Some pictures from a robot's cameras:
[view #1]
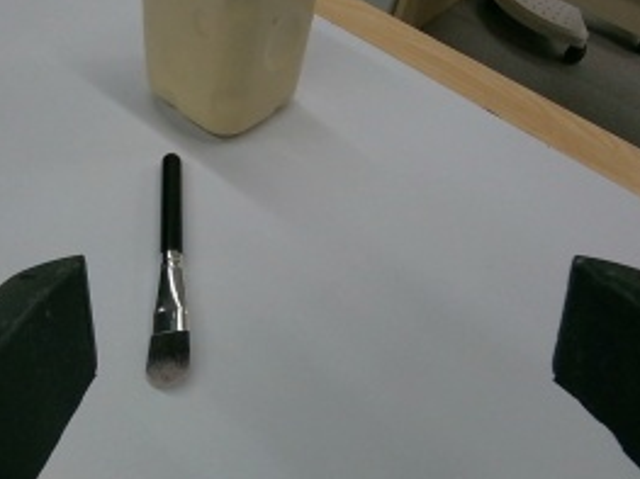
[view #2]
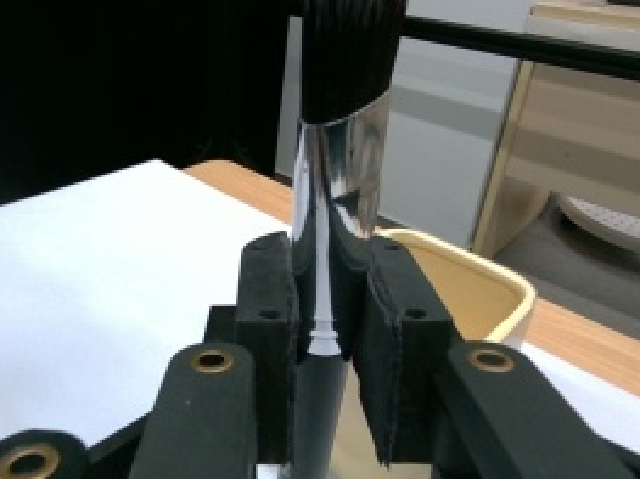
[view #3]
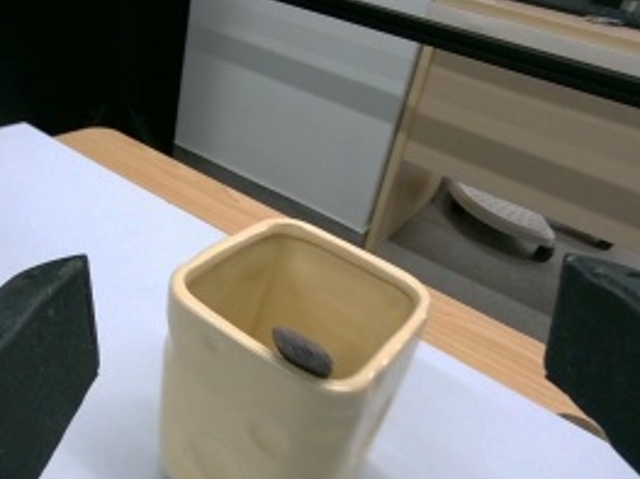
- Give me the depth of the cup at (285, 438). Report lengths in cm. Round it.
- Relative to the camera, the cup at (285, 438) sits at a depth of 17cm.
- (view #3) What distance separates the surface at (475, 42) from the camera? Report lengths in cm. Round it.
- The surface at (475, 42) sits 97cm from the camera.
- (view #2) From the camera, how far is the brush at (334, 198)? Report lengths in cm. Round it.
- The camera's distance to the brush at (334, 198) comes out to 9cm.
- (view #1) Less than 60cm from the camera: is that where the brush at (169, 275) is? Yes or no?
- Yes.
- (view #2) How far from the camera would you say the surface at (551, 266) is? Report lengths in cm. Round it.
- The surface at (551, 266) sits 171cm from the camera.
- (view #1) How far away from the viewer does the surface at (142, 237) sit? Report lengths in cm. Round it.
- The estimated depth of the surface at (142, 237) from the camera is 28cm.
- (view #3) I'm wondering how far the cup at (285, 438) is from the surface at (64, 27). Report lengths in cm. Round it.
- The segment joining the surface at (64, 27) and the cup at (285, 438) has a length of 146cm.
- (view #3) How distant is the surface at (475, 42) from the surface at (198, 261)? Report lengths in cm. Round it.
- The surface at (475, 42) lies at a distance from the surface at (198, 261) of about 91cm.
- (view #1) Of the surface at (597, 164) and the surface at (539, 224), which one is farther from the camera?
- Between the surface at (539, 224) and the surface at (597, 164), the one lying at greater depth is the surface at (597, 164).
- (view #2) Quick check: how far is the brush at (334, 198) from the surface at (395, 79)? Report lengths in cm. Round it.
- The segment joining the brush at (334, 198) and the surface at (395, 79) has a length of 154cm.
